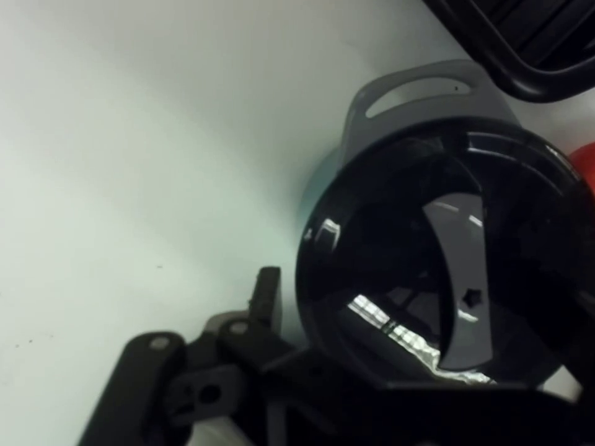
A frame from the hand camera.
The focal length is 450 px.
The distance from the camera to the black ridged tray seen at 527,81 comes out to 19.5 centimetres.
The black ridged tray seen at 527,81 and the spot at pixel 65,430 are 29.1 centimetres apart.
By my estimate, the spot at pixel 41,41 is 21.2 centimetres from the camera.
